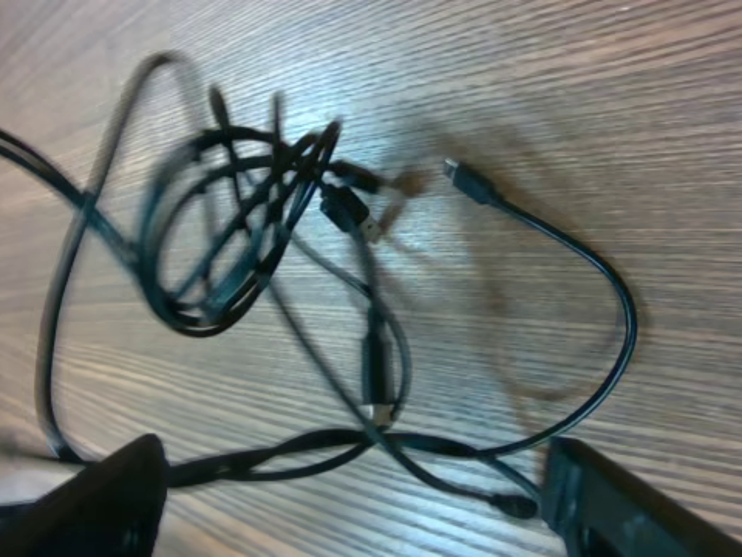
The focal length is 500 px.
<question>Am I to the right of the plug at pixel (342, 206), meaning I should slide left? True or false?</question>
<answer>true</answer>
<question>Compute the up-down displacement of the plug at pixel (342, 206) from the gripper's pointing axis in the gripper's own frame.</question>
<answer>up: 0.005 meters</answer>
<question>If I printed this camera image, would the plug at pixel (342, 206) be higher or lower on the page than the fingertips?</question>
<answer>higher</answer>
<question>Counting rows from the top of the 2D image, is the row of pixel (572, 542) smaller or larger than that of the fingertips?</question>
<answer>larger</answer>
